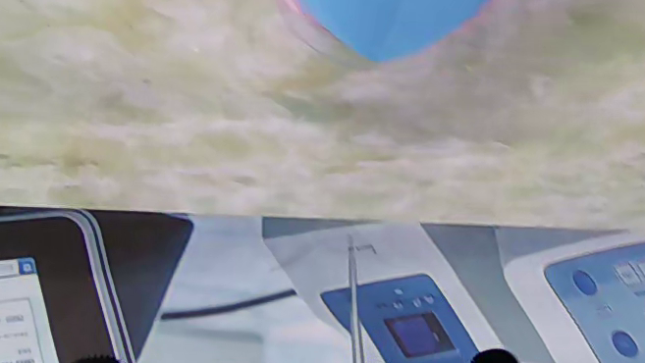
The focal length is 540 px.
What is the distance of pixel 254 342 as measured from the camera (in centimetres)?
44.6

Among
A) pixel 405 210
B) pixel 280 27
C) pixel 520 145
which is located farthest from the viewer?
pixel 405 210

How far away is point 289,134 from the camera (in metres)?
0.304

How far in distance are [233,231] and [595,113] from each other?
0.313m

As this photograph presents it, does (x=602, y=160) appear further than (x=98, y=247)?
No

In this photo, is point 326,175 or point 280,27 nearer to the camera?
point 280,27

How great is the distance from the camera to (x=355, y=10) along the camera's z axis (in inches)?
8.33

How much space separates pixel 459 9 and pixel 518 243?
1.222 feet

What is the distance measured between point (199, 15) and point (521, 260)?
412mm

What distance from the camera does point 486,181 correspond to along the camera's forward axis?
374 mm

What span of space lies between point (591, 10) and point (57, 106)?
0.244 m

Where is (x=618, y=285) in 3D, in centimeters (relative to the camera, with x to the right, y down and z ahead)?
(30.9, 10.7, 51.9)

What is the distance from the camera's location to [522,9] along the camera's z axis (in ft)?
0.704

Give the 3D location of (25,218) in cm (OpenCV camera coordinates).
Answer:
(-23.5, 3.2, 46.0)

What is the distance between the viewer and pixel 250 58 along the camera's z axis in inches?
9.57

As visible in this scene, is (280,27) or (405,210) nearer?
(280,27)

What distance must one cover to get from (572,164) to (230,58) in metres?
0.238

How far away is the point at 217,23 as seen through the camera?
0.222 meters

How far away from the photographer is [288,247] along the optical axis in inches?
19.12

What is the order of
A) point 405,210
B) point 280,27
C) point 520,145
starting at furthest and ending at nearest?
point 405,210 → point 520,145 → point 280,27

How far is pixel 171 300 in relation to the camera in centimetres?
45.1

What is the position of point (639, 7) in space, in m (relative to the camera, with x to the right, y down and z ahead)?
(0.130, -0.071, 0.213)

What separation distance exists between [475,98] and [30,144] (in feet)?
0.771
